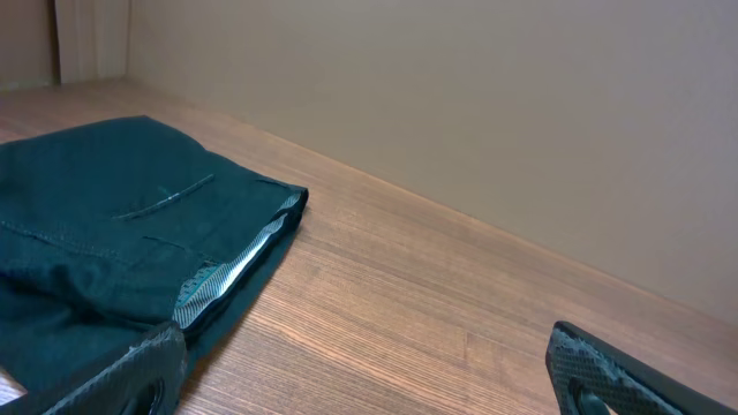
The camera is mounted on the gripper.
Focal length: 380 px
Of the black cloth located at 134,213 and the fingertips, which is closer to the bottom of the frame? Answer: the fingertips
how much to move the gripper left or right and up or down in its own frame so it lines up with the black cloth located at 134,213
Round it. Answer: 21 centimeters to the left, 7 centimeters down
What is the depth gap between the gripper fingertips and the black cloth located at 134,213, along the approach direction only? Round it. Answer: 22 centimeters
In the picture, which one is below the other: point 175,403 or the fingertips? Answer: point 175,403
